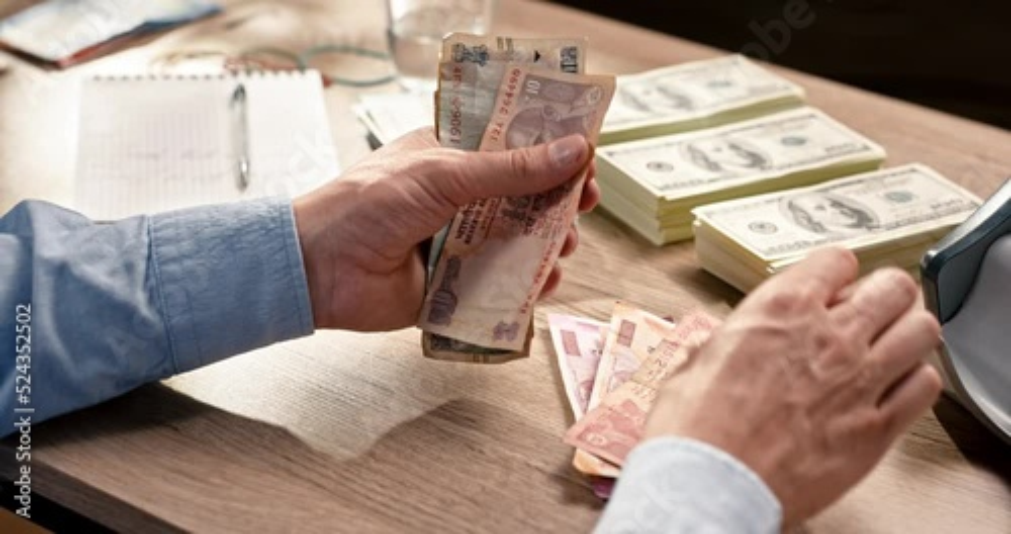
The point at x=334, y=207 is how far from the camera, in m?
0.878 metres
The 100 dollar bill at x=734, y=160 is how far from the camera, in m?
1.040 metres
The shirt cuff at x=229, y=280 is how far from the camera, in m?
0.870 metres
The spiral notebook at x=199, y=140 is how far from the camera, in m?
1.091 metres
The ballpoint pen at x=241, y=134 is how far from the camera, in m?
1.098 metres
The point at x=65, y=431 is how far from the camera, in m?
0.852 metres
